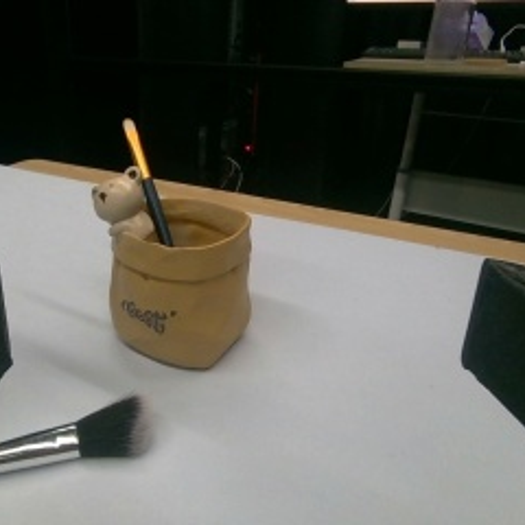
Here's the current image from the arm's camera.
- the tan sack-shaped pot at [178, 287] grip opening: 7.5 cm
- camera depth of the tan sack-shaped pot at [178, 287]: 24.3 cm
- estimated depth of the black makeup brush at [108, 434]: 21.2 cm
